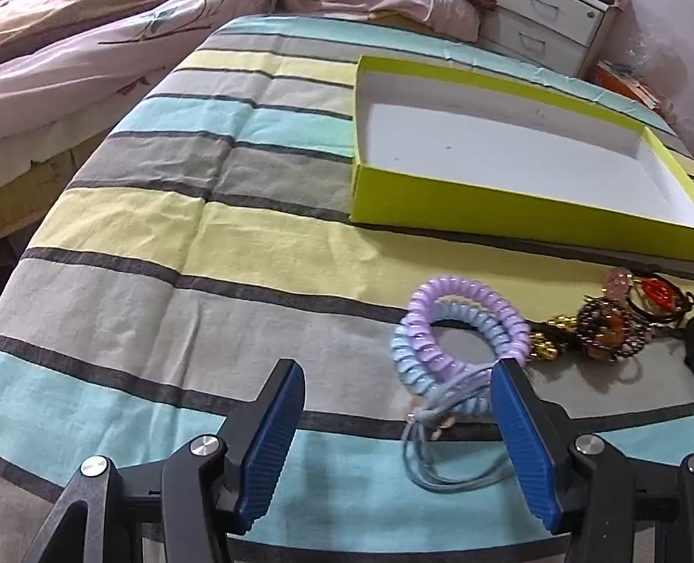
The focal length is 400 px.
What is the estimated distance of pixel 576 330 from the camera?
0.158 meters

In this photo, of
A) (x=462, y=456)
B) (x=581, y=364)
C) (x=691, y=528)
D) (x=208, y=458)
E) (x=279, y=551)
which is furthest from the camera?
(x=581, y=364)

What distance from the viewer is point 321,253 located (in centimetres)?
18.5

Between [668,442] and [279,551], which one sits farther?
[668,442]

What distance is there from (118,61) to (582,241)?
0.618 m

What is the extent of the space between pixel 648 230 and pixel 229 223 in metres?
0.241

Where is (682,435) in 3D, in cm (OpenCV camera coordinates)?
(16.6, 8.3, 13.8)

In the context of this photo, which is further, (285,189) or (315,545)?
(285,189)

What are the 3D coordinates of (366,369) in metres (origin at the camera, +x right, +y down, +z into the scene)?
(0.007, 0.035, 0.155)

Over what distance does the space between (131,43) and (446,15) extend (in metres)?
0.918

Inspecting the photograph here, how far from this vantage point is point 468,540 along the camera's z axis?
115 millimetres

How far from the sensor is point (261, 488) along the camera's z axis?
78 mm

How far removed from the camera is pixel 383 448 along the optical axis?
0.445ft

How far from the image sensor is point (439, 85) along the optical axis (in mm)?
278

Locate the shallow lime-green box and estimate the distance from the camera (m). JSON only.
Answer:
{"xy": [535, 213], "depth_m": 0.188}

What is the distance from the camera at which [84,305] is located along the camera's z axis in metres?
0.148

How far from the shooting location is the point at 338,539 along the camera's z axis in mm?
113

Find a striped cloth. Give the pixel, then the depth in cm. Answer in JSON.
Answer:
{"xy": [158, 224], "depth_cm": 18.0}

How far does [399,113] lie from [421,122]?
1.8 cm

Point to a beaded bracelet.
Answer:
[606,327]
